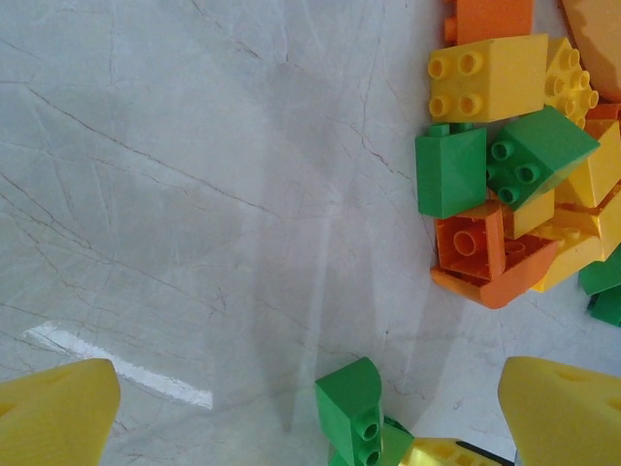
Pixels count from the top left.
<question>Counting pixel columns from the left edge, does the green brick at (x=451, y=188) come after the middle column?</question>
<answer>Yes</answer>
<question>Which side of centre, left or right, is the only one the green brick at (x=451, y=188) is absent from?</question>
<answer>Left</answer>
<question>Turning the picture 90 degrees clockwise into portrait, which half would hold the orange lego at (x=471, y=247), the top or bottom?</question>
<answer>Bottom</answer>
